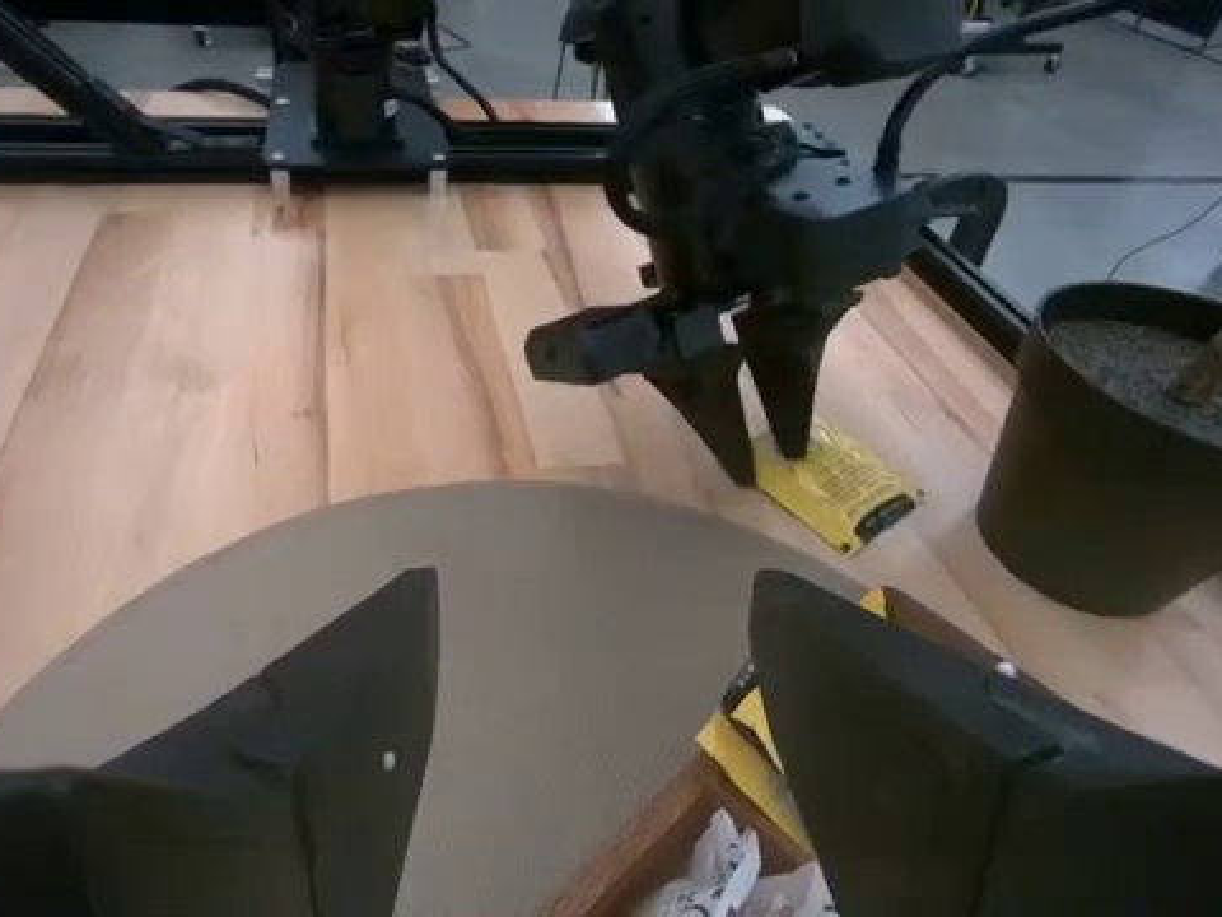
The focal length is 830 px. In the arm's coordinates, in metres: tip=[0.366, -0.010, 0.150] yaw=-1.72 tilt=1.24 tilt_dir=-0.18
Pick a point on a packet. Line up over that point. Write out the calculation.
Packet: pixel (838, 485)
Going straight down, the gripper lands: below the image
Offset right in the image ≈ 0.144 m
Offset up in the image ≈ 0.212 m
Image right, in the arm's axes = (cos(yaw), sin(yaw)) = (cos(-1.72), sin(-1.72)) = (-0.149, -0.989)
Image up, in the arm's axes = (-sin(yaw), cos(yaw)) = (0.989, -0.149)
Move = offset right × image right + offset up × image up = 0.144 × (-0.149, -0.989) + 0.212 × (0.989, -0.149) = (0.188, -0.174) m
New position = tip + move = (0.366, -0.010) + (0.188, -0.174) = (0.554, -0.184) m
Length of the move = √(0.188² + (-0.174)²) = 0.256 m
Lined up to begin with (within 0.02 m)? 0.256 ≥ 0.02, so no
